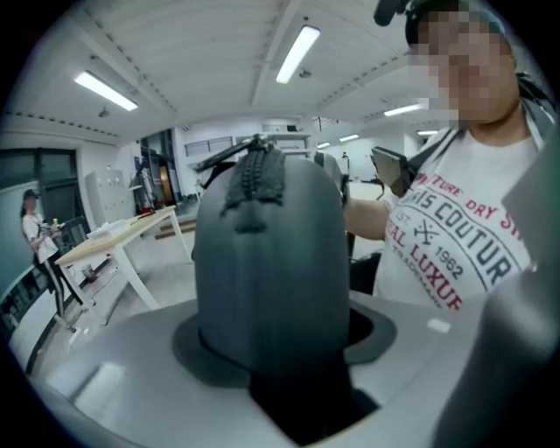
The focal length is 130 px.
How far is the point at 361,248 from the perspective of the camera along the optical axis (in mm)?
1419

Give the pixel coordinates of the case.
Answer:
(272,262)

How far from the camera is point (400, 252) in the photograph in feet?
0.640
